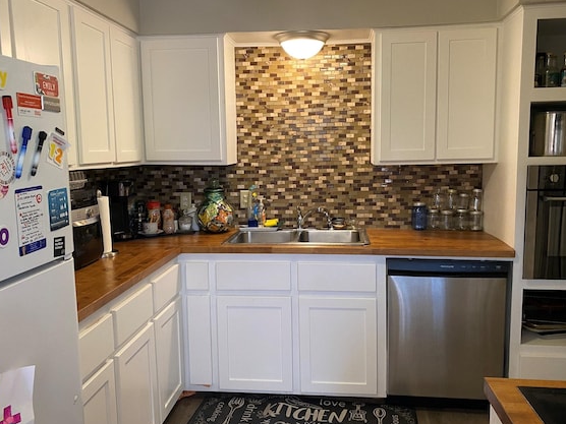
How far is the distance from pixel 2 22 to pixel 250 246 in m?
1.48

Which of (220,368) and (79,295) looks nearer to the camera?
(79,295)

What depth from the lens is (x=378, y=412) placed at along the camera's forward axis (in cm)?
257

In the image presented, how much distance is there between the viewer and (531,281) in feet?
7.90

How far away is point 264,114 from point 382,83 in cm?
81

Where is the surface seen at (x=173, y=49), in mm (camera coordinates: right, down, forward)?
(-633, -942, 2756)

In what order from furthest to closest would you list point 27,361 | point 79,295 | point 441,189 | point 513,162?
point 441,189
point 513,162
point 79,295
point 27,361

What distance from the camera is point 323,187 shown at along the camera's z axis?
3119mm

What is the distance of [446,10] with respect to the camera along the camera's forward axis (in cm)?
258

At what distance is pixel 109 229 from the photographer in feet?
8.18

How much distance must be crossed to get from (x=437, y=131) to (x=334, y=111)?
27.1 inches

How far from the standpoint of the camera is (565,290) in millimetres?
2502

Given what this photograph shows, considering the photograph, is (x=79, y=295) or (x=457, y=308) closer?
(x=79, y=295)

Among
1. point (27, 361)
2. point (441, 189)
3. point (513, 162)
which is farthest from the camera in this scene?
point (441, 189)

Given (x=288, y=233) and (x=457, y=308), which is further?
(x=288, y=233)

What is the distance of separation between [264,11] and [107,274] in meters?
1.67

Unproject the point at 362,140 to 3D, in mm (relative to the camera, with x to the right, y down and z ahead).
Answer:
(513, -457, 3058)

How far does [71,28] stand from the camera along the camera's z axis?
6.71ft

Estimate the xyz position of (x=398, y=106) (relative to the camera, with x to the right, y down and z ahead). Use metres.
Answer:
(0.65, -0.60, 2.68)

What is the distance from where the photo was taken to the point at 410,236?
2800mm

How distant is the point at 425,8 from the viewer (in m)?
2.59

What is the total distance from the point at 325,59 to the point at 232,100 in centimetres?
64

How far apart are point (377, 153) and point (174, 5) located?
1439 millimetres
